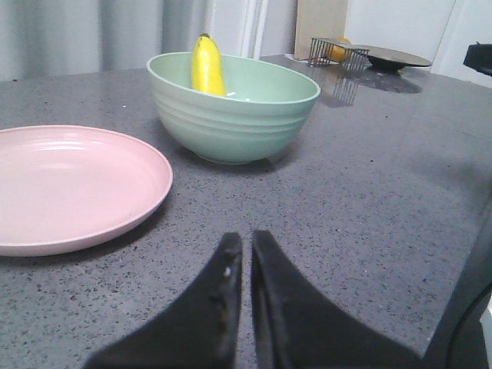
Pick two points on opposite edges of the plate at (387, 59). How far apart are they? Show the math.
Actual size ≈ 16.1 cm
Edges: (367, 55), (425, 66)
Apparent size = sqrt((425 - 367)^2 + (66 - 55)^2) = 59 px
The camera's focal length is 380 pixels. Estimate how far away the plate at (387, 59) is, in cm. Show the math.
Distance from the camera = focal length * actual size / apparent size = 380 * 16.1 / 59 = 103.7 cm
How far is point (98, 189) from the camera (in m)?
0.348
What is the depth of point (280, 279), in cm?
8.3
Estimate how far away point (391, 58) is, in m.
1.092
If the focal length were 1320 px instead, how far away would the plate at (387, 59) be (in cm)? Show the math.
Distance from the camera = focal length * actual size / apparent size = 1320 * 16.1 / 59 = 360.2 cm
